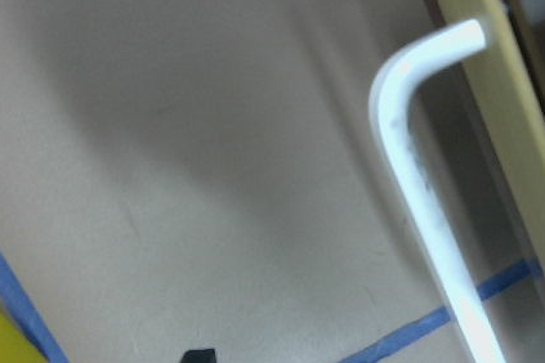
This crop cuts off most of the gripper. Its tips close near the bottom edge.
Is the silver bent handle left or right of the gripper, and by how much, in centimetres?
1.2 centimetres right
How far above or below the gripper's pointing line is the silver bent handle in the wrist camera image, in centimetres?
8.3 centimetres up
